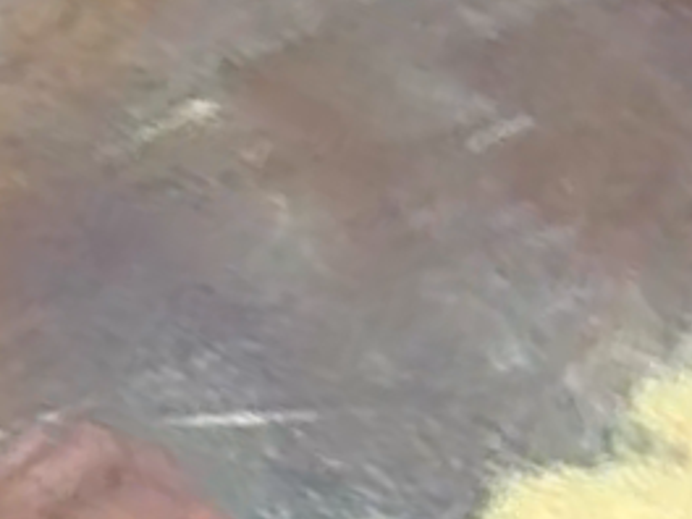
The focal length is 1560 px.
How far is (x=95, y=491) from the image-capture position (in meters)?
0.50

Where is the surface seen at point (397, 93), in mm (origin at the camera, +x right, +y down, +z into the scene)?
(21, -67, 629)

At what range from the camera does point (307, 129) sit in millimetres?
622

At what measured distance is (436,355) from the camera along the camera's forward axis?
58.5 cm

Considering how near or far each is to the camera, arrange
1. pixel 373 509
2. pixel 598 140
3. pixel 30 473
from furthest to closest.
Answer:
pixel 598 140 > pixel 373 509 > pixel 30 473

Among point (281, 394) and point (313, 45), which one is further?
point (313, 45)

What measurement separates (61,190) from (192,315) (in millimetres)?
73

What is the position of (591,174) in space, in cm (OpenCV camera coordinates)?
(9.6, -3.3, 61.1)

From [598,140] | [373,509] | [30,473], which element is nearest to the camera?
[30,473]

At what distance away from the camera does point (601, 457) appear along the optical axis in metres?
0.56

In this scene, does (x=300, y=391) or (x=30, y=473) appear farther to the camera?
(x=300, y=391)

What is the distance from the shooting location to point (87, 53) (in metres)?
0.64

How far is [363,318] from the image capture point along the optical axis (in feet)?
1.94

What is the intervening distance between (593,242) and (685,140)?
0.06m

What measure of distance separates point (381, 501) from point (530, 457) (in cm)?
5.6

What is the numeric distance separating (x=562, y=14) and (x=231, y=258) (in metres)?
0.17

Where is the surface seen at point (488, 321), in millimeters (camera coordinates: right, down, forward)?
(54, 23, 588)

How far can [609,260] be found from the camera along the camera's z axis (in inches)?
23.49

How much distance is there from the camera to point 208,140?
0.62 m

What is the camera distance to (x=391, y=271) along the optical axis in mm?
598

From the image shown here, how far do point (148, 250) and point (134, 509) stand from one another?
0.409ft

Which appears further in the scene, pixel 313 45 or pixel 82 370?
pixel 313 45

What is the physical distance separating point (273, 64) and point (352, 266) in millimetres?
96
